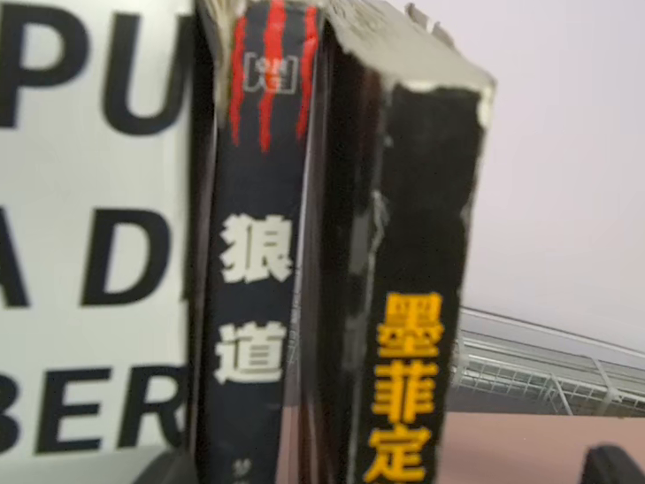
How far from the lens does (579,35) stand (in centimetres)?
39.9

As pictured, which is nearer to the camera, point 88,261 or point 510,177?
point 88,261

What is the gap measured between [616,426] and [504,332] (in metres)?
0.11

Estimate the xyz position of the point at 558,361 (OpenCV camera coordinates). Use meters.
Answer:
(0.195, 0.088, 0.489)

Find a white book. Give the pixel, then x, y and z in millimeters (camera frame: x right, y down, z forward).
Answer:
(11, 176), at (-36, -8, 73)

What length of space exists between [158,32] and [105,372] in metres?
0.04

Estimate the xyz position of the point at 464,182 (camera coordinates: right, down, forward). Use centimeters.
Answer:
(1.6, -0.6, 6.3)

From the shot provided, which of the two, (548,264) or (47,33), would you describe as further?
(548,264)

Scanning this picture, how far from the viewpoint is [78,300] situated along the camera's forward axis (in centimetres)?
8.0

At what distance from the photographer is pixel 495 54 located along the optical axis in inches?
15.95

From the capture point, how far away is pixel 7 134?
71mm

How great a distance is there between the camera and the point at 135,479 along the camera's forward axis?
9.3cm

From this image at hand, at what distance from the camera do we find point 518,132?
42.9 centimetres

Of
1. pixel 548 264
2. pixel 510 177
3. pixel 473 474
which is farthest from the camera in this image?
pixel 548 264

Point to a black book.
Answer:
(256,267)

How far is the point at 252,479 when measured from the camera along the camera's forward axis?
0.307 feet

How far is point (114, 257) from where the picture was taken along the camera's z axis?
0.256ft

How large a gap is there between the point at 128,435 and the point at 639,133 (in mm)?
445

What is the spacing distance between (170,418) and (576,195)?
427mm
